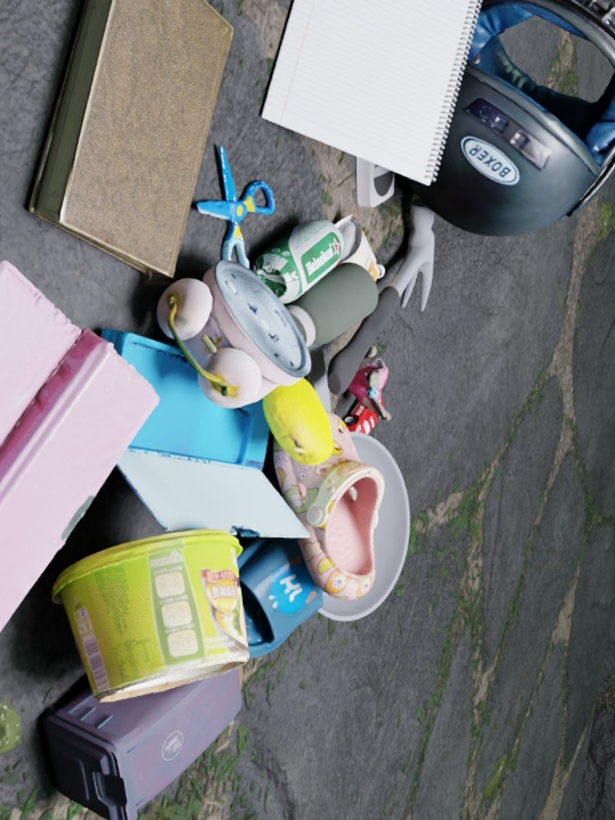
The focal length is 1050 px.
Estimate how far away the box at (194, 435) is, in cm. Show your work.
Edges: (103, 330), (302, 537)
Actual span across the view: about 24.1 cm
Apparent span = sqrt((302 - 103)^2 + (537 - 330)^2) = 287 px
Depth = focal length * actual span / apparent span = 1050 * 24.1 / 287 = 88.2 cm
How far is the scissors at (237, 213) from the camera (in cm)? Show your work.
Edges: (216, 145), (250, 267)
Actual span across the view: about 11.2 cm
Apparent span = sqrt((250 - 216)^2 + (267 - 145)^2) = 127 px
Depth = focal length * actual span / apparent span = 1050 * 11.2 / 127 = 92.6 cm
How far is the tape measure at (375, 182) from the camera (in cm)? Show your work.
Edges: (367, 160), (367, 207)
Actual span across the view: about 5.1 cm
Apparent span = 207 - 160 = 47 px
Depth = focal length * actual span / apparent span = 1050 * 5.1 / 47 = 113.9 cm
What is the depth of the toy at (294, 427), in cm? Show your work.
Edges: (279, 386), (320, 463)
Actual span across the view: about 7.9 cm
Apparent span = sqrt((320 - 279)^2 + (463 - 386)^2) = 87 px
Depth = focal length * actual span / apparent span = 1050 * 7.9 / 87 = 95.3 cm
